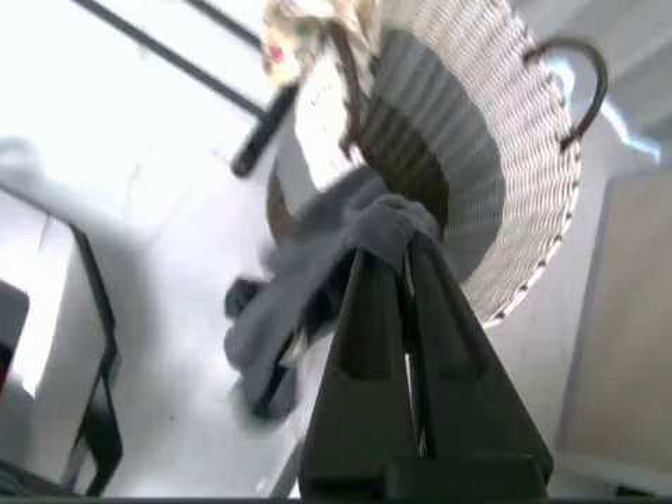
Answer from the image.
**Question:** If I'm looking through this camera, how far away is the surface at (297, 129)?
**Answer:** 0.610 m

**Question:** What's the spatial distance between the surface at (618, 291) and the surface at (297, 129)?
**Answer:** 0.922 m

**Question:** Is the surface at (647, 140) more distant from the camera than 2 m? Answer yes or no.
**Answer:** no

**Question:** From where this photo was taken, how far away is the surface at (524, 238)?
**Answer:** 0.596 m

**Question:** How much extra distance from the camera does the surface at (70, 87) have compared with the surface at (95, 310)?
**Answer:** 0.277 m

